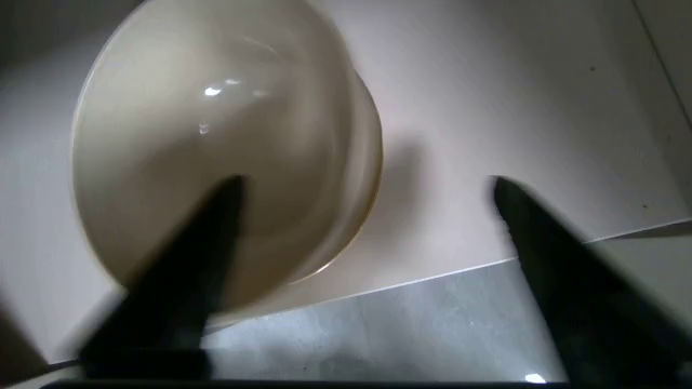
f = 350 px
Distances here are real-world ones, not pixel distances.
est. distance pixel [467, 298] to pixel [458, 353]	9 centimetres
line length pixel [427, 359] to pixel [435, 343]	3 centimetres
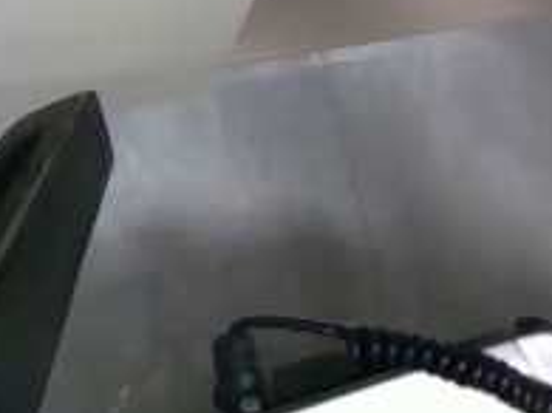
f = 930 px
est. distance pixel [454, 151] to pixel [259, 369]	35 centimetres
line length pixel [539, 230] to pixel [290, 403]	40 centimetres
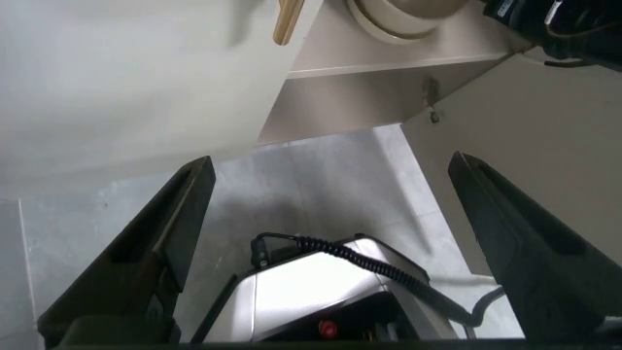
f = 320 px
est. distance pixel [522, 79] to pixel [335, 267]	43 centimetres
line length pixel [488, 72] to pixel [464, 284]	64 centimetres
